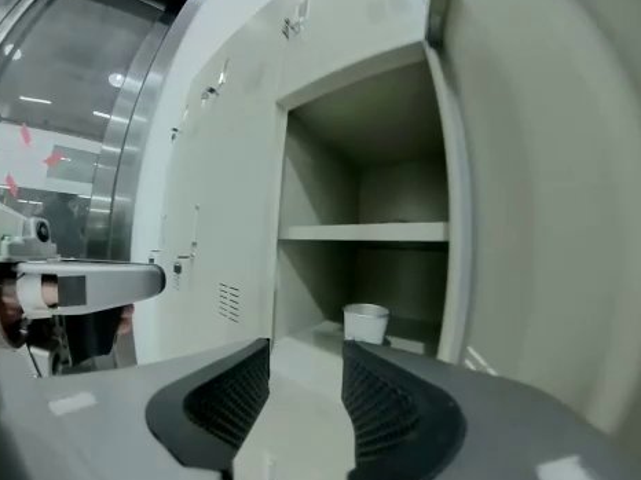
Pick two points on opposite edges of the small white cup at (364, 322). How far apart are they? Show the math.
Real size: about 6.3 cm
Edge pixels: (344, 320), (385, 326)
Size in the image = sqrt((385 - 344)^2 + (326 - 320)^2) = 41 px
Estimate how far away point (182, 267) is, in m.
0.502
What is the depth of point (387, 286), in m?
0.602
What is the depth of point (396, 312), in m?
0.577
